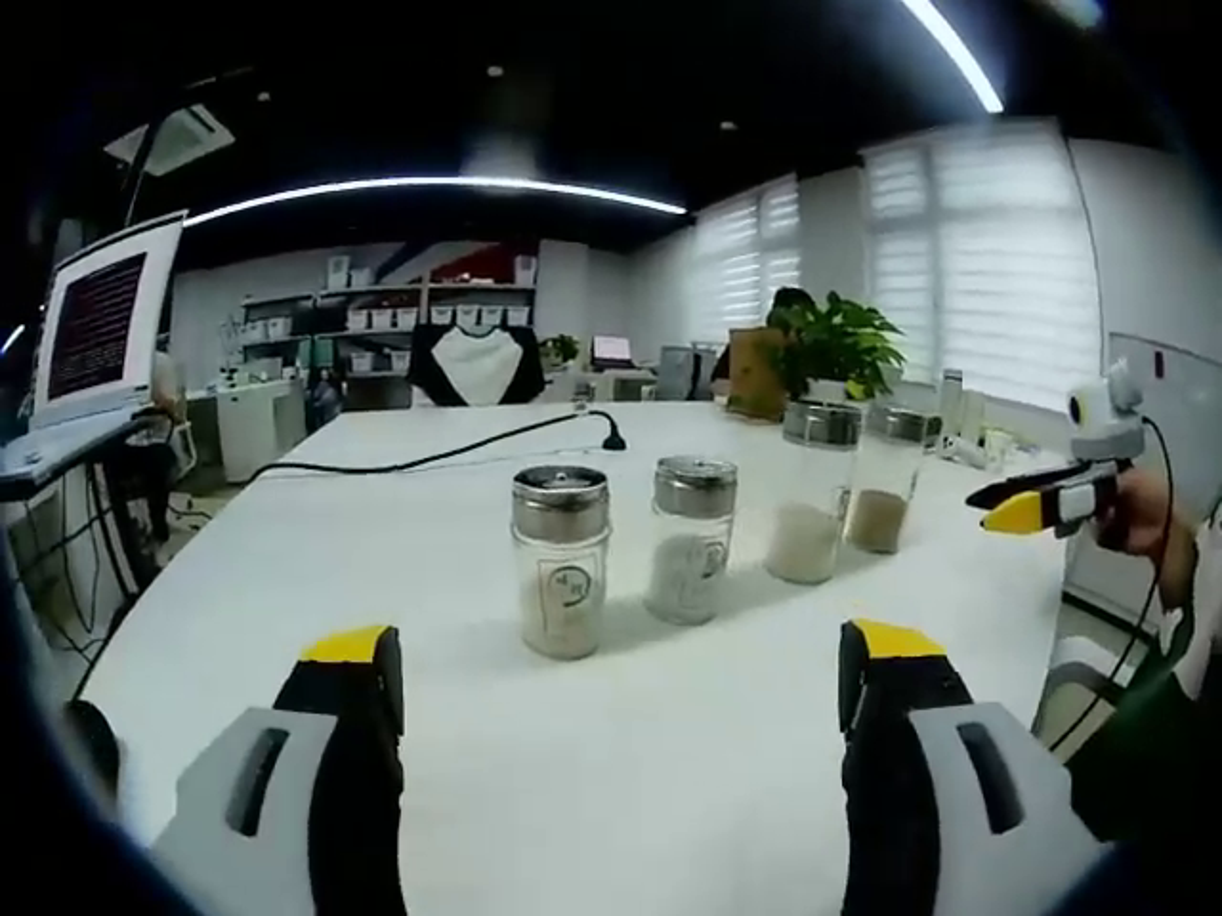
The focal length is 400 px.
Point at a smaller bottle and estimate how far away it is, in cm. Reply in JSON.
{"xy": [694, 487], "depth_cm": 19.6}
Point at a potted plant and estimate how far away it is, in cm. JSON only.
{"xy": [837, 342], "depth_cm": 84.4}
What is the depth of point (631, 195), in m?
3.415
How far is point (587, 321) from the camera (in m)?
5.091
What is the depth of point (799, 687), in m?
0.155
